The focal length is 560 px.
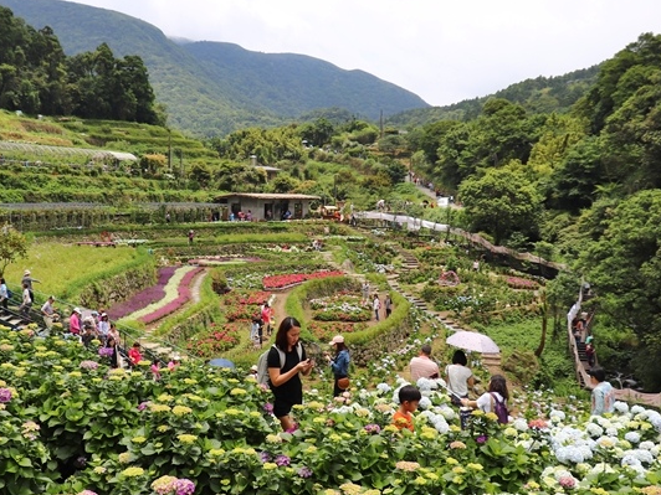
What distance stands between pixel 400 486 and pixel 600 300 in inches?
660

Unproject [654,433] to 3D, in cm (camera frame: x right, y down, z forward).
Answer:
(290, 167, 510)

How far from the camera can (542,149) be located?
47.6 metres

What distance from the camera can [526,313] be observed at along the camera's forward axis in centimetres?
2395

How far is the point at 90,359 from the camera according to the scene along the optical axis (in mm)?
6592

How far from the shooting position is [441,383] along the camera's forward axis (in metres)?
6.26

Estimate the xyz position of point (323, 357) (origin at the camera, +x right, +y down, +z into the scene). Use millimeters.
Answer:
(-193, 2974, 15040)

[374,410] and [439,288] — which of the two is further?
[439,288]

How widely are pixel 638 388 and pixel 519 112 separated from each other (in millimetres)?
49434

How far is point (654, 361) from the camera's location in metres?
15.8

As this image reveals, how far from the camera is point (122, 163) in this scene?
149ft

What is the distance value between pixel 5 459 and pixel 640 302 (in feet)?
54.2

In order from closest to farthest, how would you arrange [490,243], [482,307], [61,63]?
[482,307] < [490,243] < [61,63]

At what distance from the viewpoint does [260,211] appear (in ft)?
150

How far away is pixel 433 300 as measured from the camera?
25180 mm

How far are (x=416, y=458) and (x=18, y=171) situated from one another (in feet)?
118

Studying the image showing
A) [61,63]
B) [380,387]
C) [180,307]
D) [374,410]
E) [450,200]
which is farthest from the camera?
[61,63]

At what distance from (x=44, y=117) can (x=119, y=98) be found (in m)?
9.44

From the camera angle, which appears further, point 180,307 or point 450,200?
point 450,200

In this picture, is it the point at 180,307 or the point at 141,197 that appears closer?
the point at 180,307

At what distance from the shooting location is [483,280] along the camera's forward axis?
28487 millimetres

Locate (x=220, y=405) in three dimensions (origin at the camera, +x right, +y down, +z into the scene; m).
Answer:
(-0.94, 1.34, 4.74)

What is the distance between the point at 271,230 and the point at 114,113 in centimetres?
3810
